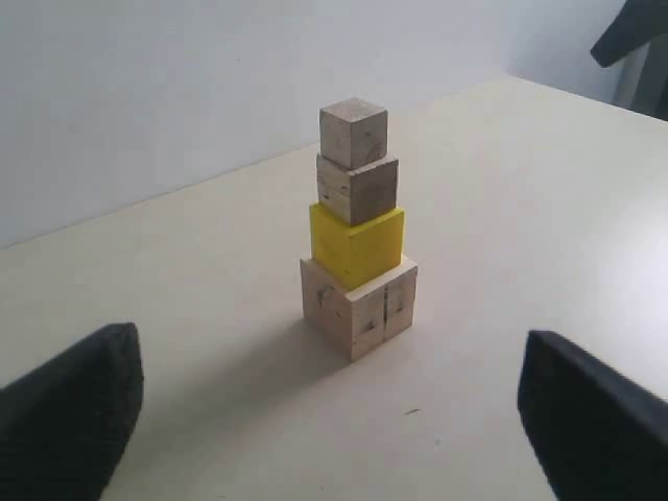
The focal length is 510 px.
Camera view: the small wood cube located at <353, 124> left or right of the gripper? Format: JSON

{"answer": "right"}

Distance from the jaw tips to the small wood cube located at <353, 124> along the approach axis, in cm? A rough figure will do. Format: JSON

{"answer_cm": 28}

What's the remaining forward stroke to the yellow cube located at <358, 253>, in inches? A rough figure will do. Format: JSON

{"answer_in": 12}

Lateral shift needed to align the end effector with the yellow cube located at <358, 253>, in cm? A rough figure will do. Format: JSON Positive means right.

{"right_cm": 2}

